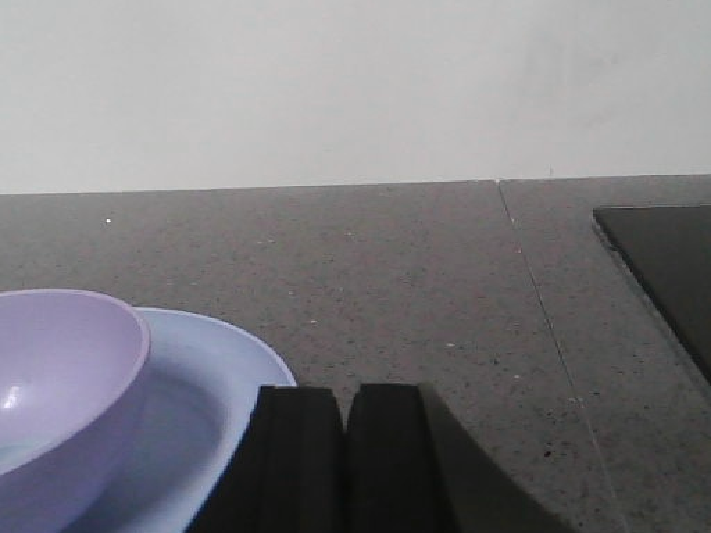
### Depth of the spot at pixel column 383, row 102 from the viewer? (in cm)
61.2 cm

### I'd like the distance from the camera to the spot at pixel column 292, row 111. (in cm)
62.2 cm

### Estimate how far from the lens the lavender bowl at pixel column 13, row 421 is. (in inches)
11.4 in

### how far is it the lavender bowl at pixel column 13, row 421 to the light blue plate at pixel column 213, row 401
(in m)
0.082 m

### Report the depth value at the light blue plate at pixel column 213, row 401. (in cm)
31.0 cm

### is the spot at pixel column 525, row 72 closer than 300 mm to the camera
no

